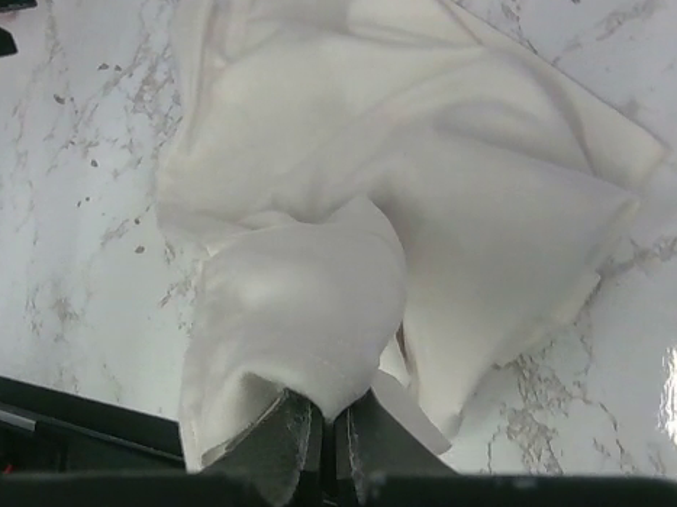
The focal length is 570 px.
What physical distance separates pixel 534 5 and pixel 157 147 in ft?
1.040

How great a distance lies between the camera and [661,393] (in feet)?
1.002

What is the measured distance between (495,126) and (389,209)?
81 millimetres

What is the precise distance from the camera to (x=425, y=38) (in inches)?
15.32

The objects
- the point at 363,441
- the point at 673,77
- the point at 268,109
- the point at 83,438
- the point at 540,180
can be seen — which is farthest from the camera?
the point at 83,438

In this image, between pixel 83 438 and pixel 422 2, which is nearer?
pixel 422 2

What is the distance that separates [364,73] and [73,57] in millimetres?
323

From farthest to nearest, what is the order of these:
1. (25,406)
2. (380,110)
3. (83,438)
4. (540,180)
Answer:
(25,406), (83,438), (380,110), (540,180)

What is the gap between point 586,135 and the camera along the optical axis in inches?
13.39

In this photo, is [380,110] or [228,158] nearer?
[380,110]

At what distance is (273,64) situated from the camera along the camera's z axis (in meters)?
0.447

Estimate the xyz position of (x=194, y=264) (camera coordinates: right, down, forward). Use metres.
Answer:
(-0.117, 0.009, 0.465)

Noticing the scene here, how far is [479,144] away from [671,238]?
0.119 metres

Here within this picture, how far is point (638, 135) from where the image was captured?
1.065 ft

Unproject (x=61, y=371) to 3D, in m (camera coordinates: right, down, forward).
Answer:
(-0.262, 0.112, 0.528)

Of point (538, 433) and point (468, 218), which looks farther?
point (538, 433)

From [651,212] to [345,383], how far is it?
27.3cm

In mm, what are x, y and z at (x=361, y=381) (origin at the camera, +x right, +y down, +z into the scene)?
(5, 25, 111)

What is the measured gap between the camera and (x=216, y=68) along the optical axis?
47.6cm

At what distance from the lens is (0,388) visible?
1.876ft

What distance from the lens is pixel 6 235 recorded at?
584 millimetres

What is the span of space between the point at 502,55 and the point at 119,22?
0.368m

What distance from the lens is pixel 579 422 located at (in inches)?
12.70
